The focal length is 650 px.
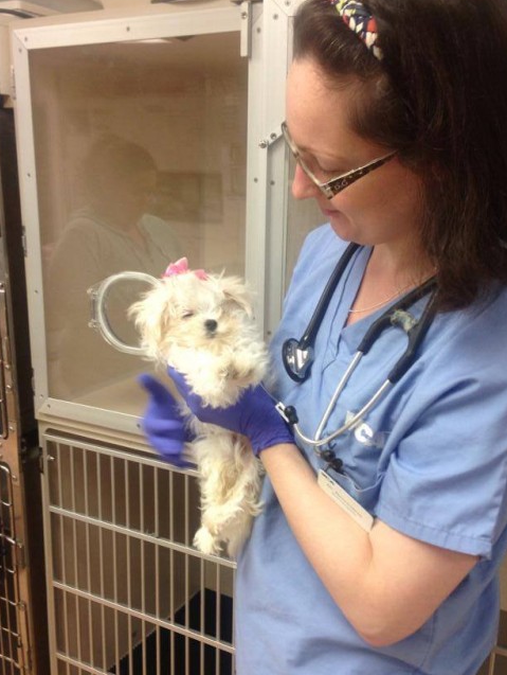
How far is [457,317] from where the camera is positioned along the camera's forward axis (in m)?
0.68

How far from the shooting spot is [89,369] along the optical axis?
5.06 ft

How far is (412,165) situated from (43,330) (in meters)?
0.97

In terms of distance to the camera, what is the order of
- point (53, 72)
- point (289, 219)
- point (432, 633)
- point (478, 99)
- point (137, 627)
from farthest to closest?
1. point (137, 627)
2. point (53, 72)
3. point (289, 219)
4. point (432, 633)
5. point (478, 99)

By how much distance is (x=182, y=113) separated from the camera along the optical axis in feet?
4.90

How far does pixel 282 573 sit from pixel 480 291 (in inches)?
17.2

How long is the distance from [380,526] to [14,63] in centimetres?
113

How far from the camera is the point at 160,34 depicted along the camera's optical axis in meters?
1.13

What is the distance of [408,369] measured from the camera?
70 centimetres

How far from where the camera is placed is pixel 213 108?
56.8 inches

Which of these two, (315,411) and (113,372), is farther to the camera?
(113,372)

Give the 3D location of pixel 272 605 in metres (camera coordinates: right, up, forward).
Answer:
(0.02, -0.35, 0.83)

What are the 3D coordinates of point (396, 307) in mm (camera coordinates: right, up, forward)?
(165, 34, 752)

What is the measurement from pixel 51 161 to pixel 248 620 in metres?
1.03

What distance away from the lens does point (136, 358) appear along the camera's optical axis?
1.59 metres

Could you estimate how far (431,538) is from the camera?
63 cm

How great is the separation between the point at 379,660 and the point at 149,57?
1176 millimetres

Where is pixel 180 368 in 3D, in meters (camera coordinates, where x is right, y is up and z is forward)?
(-0.10, -0.04, 0.84)

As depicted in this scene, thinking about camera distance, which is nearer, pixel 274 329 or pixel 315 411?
pixel 315 411

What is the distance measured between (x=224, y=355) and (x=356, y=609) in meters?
0.33

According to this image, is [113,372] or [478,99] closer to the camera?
[478,99]

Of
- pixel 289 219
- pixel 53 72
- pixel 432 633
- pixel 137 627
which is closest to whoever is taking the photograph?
pixel 432 633

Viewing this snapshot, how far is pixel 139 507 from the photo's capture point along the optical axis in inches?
61.1
